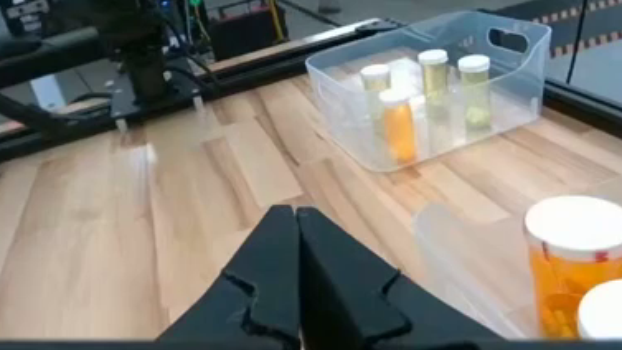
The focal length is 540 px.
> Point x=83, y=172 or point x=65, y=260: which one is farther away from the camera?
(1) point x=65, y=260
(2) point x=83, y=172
2
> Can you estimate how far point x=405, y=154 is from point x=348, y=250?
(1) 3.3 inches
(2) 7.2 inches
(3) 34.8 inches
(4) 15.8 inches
4
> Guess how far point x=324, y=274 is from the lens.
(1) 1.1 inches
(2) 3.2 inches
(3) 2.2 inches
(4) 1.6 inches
2
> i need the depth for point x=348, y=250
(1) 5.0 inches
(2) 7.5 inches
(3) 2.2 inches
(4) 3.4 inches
4
